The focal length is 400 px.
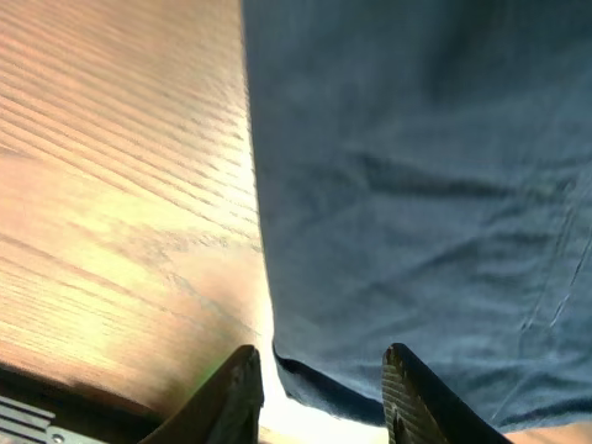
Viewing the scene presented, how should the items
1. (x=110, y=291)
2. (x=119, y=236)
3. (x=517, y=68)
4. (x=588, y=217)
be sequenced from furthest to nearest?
(x=110, y=291), (x=119, y=236), (x=588, y=217), (x=517, y=68)

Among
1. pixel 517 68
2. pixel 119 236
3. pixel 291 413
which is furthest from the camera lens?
pixel 291 413

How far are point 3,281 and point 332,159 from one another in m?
0.242

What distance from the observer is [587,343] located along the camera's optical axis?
0.204m

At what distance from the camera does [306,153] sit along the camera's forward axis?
0.185 m

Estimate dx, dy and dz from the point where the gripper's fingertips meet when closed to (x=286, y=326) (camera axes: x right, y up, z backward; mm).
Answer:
(-11, -30, -150)

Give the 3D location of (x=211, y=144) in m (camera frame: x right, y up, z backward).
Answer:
(-0.041, 0.037, -0.198)

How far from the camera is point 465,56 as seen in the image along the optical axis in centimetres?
14.7

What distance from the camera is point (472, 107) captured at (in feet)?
0.512

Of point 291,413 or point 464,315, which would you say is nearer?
point 464,315

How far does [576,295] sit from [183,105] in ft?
0.698

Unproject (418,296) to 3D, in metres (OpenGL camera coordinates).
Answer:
(0.066, -0.040, -0.210)

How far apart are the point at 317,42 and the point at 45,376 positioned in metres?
0.331

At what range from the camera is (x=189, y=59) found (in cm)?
17.9

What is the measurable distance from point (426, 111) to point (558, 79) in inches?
1.96

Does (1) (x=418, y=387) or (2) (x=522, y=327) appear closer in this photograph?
(1) (x=418, y=387)

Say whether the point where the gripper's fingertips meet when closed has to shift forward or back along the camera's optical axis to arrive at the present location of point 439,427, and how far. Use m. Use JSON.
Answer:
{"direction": "back", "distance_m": 0.037}

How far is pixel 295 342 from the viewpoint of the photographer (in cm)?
24.8

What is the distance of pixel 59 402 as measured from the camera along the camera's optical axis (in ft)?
1.064

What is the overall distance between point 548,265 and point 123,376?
296 millimetres

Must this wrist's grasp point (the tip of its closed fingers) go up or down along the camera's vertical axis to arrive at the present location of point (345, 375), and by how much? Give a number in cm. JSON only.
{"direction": "down", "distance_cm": 6.3}

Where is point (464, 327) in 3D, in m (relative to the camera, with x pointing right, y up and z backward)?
(0.093, -0.058, -0.215)

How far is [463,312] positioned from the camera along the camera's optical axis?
210 millimetres

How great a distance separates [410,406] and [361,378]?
0.188 m

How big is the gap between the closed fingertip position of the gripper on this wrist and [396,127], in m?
0.111

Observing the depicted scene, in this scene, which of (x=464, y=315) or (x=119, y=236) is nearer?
(x=464, y=315)

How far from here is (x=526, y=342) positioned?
0.213 m
